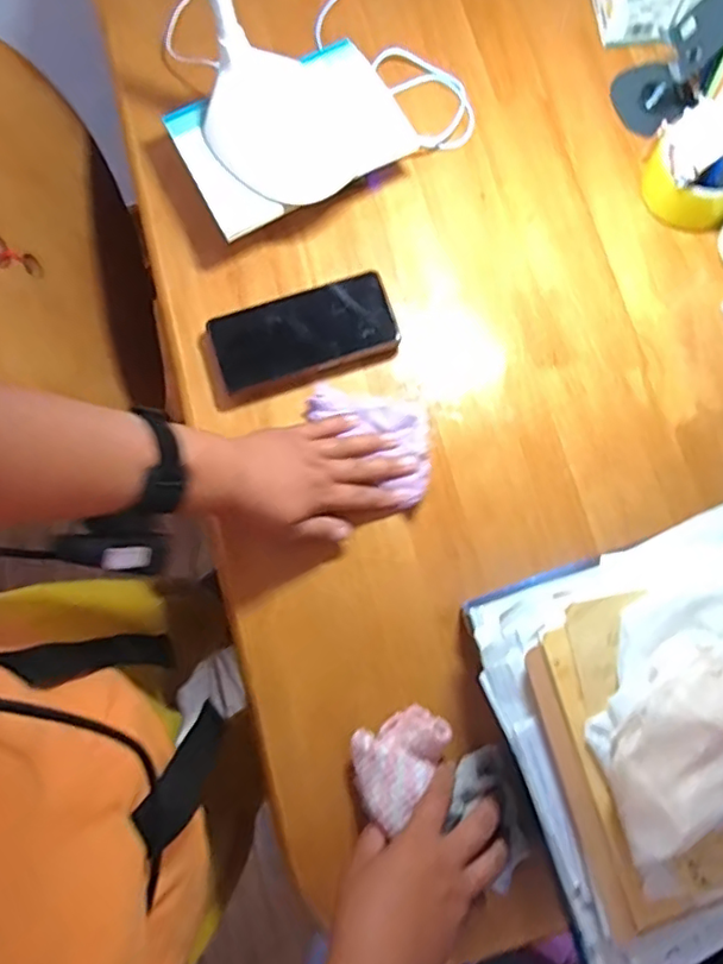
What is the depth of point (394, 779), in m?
0.494
